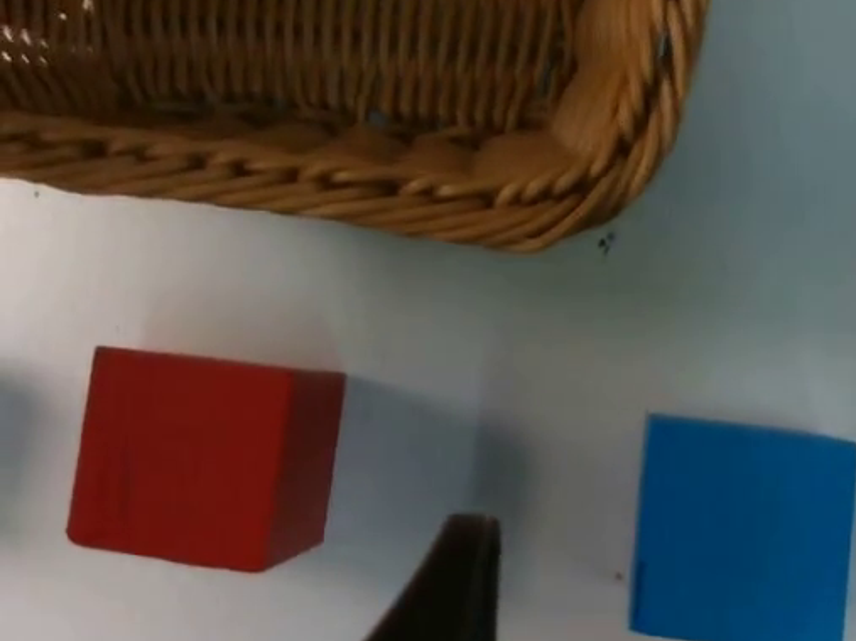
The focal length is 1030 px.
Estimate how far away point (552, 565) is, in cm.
28.8
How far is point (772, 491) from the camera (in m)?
0.236
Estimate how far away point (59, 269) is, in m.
0.306
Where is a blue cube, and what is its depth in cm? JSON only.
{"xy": [743, 535], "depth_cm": 23.6}
